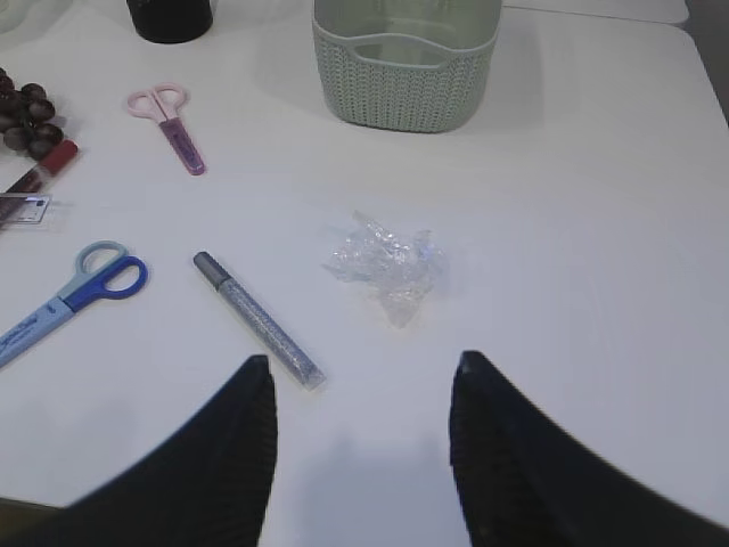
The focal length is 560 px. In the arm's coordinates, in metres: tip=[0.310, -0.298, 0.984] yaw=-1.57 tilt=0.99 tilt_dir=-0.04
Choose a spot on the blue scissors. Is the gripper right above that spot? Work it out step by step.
Blue scissors: pixel (87, 287)
Going straight down, the gripper lands at: (331, 514)
Error right in the image ≈ -0.167 m
Error up in the image ≈ 0.145 m
Image right, in the arm's axes = (cos(yaw), sin(yaw)) = (cos(-1.57), sin(-1.57)) = (0.001, -1.000)
Image up, in the arm's axes = (-sin(yaw), cos(yaw)) = (1.000, 0.001)
Move = error right * image right + error up * image up = -0.167 * (0.001, -1.000) + 0.145 * (1.000, 0.001) = (0.145, 0.167) m
Goal = tip + move = (0.310, -0.298) + (0.145, 0.167) = (0.455, -0.131) m
Length of the move = sqrt(0.145^2 + 0.167^2) = 0.221 m
Lined up (within 0.02 m)? 0.221 >= 0.02, so no
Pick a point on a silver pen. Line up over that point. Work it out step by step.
Silver pen: pixel (292, 356)
Going straight down, the gripper lands at: (331, 514)
Error right in the image ≈ -0.026 m
Error up in the image ≈ 0.091 m
Image right, in the arm's axes = (cos(yaw), sin(yaw)) = (cos(-1.57), sin(-1.57)) = (0.001, -1.000)
Image up, in the arm's axes = (-sin(yaw), cos(yaw)) = (1.000, 0.001)
Move = error right * image right + error up * image up = -0.026 * (0.001, -1.000) + 0.091 * (1.000, 0.001) = (0.091, 0.026) m
Goal = tip + move = (0.310, -0.298) + (0.091, 0.026) = (0.401, -0.272) m
Length of the move = sqrt(0.091^2 + 0.026^2) = 0.095 m
Lined up already (within 0.02 m)? 0.095 >= 0.02, so no
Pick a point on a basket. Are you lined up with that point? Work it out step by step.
Basket: pixel (403, 63)
Going straight down, the gripper lands at: (331, 514)
Error right in the image ≈ 0.054 m
Error up in the image ≈ 0.333 m
Image right, in the arm's axes = (cos(yaw), sin(yaw)) = (cos(-1.57), sin(-1.57)) = (0.001, -1.000)
Image up, in the arm's axes = (-sin(yaw), cos(yaw)) = (1.000, 0.001)
Move = error right * image right + error up * image up = 0.054 * (0.001, -1.000) + 0.333 * (1.000, 0.001) = (0.333, -0.054) m
Goal = tip + move = (0.310, -0.298) + (0.333, -0.054) = (0.643, -0.352) m
Length of the move = sqrt(0.333^2 + (-0.054)^2) = 0.337 m
Lined up (within 0.02 m)? 0.337 >= 0.02, so no
